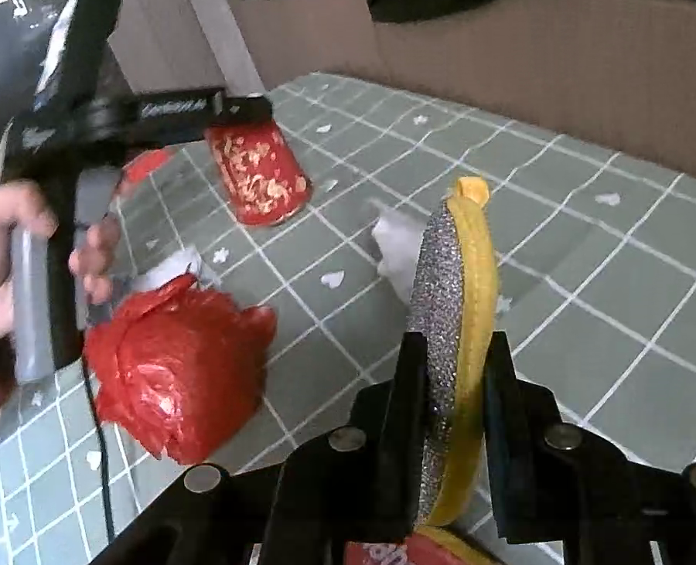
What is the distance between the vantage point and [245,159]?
0.315m

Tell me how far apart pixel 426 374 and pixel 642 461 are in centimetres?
11.2

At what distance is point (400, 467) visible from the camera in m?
0.077

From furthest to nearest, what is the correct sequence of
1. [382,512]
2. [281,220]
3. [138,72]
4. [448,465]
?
[138,72]
[281,220]
[448,465]
[382,512]

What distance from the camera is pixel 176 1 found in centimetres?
71.5

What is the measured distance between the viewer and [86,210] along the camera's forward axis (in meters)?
0.224

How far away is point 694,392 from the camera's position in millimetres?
153

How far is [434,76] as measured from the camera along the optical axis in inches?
15.54

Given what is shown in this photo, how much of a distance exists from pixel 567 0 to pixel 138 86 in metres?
0.839

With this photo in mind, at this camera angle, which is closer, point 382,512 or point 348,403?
point 382,512

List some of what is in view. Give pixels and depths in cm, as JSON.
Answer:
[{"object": "crumpled red plastic bag", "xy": [178, 371], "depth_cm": 20.7}, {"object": "white tissue wad", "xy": [398, 243], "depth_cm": 23.9}]

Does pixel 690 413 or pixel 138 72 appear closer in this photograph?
pixel 690 413

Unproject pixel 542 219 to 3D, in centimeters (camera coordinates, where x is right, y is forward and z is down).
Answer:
(11.0, 25.3, -3.5)

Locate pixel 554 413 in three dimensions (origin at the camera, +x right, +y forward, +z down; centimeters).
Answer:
(3.9, 8.4, 2.7)

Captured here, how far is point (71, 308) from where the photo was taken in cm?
22.6

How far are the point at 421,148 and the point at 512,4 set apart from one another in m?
0.129

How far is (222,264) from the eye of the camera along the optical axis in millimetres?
335

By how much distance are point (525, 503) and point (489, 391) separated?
2.8 cm
